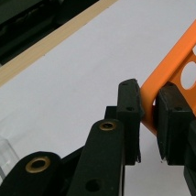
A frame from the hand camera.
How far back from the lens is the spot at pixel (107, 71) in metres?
0.365

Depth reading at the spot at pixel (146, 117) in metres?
0.096

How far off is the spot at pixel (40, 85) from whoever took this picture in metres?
0.395

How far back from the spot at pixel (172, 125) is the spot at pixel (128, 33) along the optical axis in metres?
0.345

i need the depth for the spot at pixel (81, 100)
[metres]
0.342

